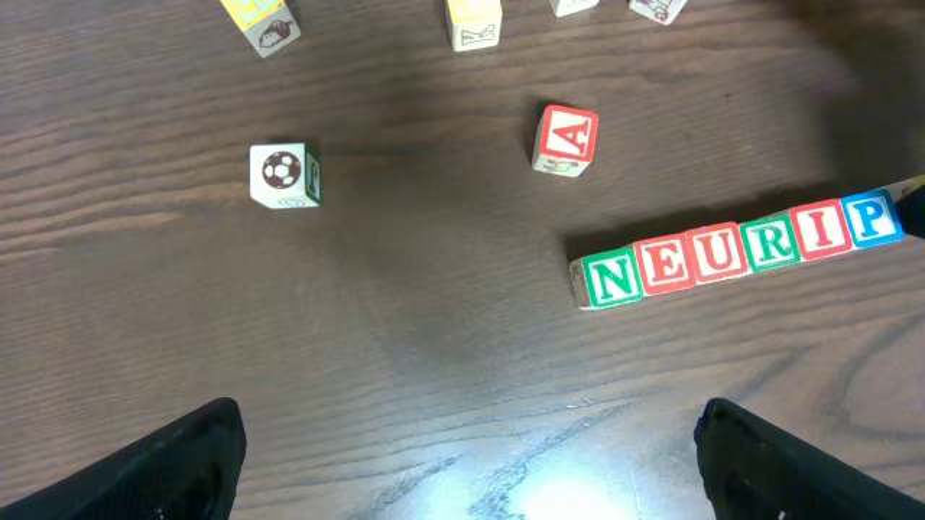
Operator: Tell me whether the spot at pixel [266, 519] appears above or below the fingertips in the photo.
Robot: Below.
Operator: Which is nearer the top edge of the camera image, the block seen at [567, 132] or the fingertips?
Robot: The block seen at [567, 132].
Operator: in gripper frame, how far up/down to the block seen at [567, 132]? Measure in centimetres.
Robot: Up 2 centimetres.
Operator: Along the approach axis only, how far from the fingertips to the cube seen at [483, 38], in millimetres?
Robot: 245 millimetres.
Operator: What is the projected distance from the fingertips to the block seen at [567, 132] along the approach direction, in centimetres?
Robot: 19 centimetres.
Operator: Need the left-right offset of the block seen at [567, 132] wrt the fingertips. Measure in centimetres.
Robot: Right 6 centimetres.
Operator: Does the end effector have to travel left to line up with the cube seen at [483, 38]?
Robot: Nope.
